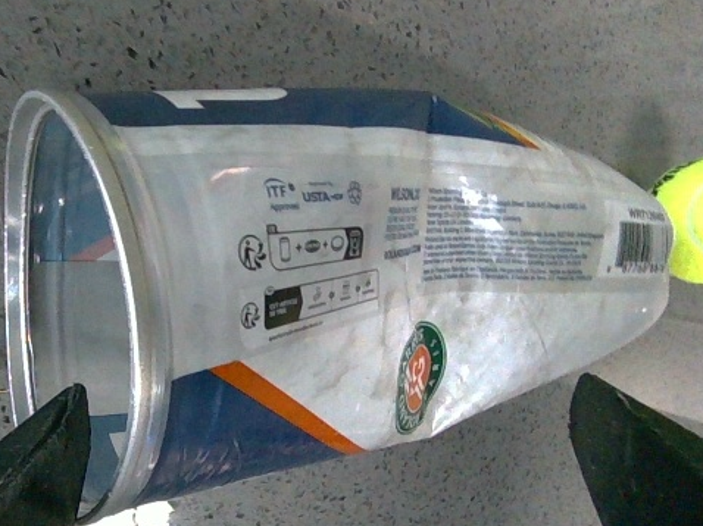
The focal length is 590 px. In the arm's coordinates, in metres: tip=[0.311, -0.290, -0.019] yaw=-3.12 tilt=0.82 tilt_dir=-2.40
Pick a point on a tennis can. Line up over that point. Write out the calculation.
Tennis can: pixel (386, 288)
Going straight down, the gripper lands at: (278, 393)
Offset right in the image ≈ 0.029 m
Offset up in the image ≈ 0.019 m
Image right, in the arm's axes = (cos(yaw), sin(yaw)) = (cos(-3.12), sin(-3.12)) = (-1.000, -0.022)
Image up, in the arm's axes = (-sin(yaw), cos(yaw)) = (0.022, -1.000)
Move = offset right · image right + offset up · image up = 0.029 · (-1.000, -0.022) + 0.019 · (0.022, -1.000) = (-0.029, -0.020) m
Target = tip + move = (0.311, -0.290) + (-0.029, -0.020) = (0.282, -0.310) m
Distance to move = √((-0.029)² + (-0.020)²) = 0.035 m
Lined up already (within 0.02 m)? 0.035 ≥ 0.02, so no
